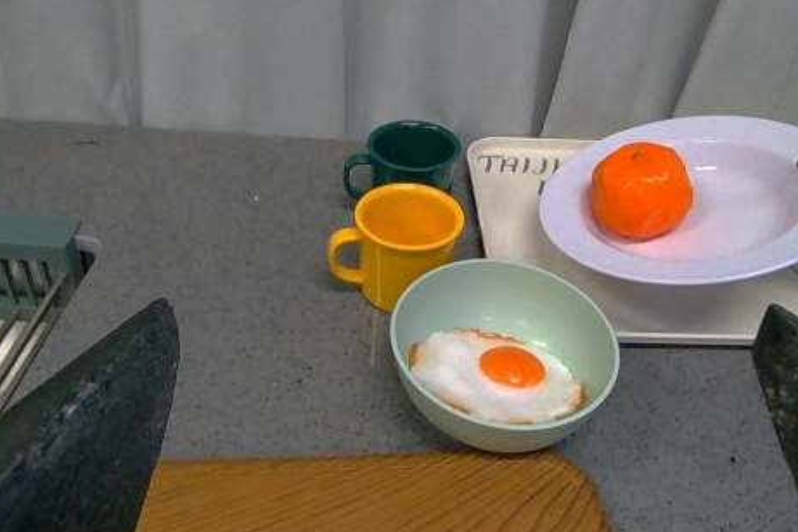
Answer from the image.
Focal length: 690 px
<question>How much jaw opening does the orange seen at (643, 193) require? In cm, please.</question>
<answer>7.2 cm.</answer>
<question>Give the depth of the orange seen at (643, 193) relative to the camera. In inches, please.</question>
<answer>19.5 in.</answer>
